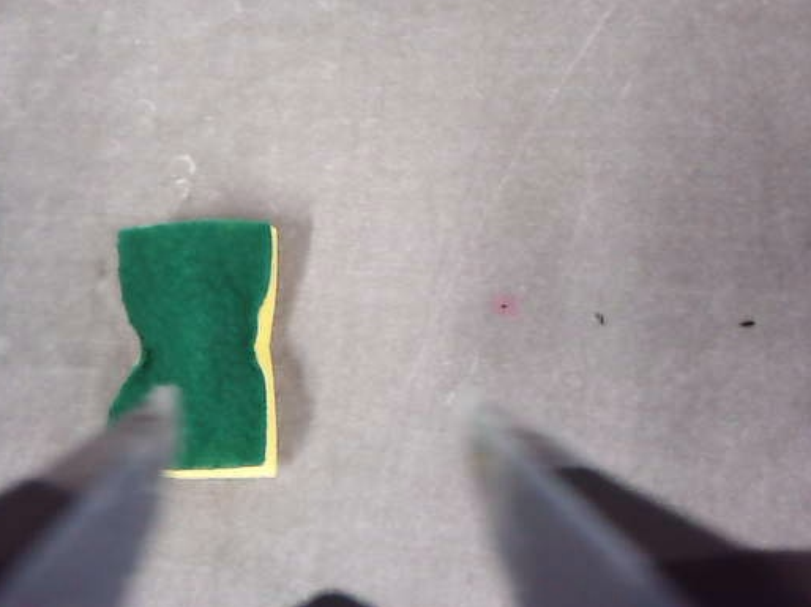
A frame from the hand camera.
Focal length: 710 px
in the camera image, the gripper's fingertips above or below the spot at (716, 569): above
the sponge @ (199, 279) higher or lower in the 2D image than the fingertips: higher
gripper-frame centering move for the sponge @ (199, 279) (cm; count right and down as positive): -5, 3
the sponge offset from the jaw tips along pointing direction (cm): 15
